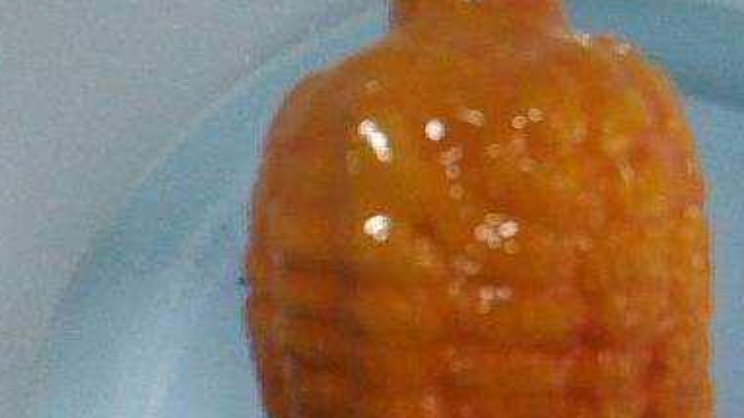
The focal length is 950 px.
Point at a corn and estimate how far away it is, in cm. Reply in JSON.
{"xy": [480, 269], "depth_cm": 7.9}
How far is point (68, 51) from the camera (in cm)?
17.7
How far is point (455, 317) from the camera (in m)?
0.079
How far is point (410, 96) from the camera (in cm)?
8.0
